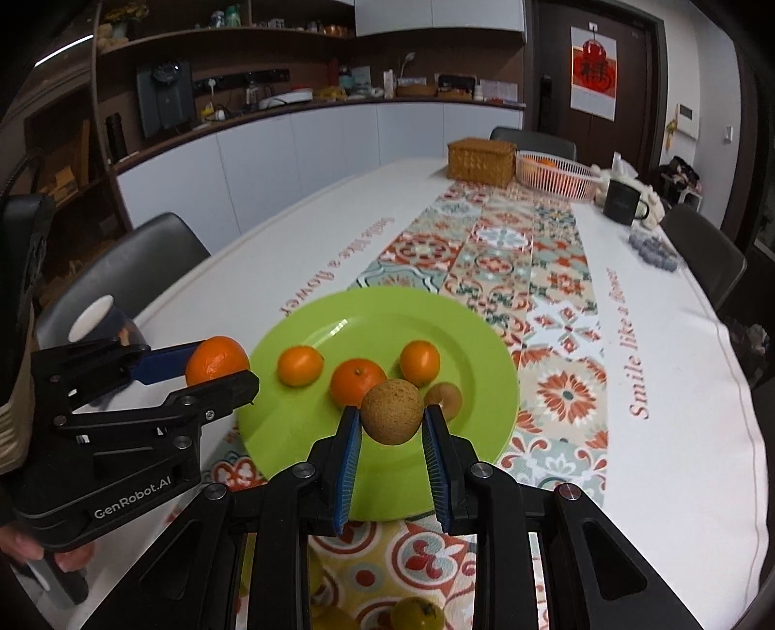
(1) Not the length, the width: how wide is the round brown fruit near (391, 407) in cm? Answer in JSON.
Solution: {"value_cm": 2.4}
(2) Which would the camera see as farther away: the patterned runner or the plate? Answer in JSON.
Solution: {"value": "patterned runner"}
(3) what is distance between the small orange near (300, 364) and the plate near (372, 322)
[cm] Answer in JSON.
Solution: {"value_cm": 8.7}
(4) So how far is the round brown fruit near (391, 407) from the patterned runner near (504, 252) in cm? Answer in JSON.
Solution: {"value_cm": 35.4}
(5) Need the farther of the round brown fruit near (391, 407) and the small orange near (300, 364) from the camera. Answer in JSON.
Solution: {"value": "small orange"}
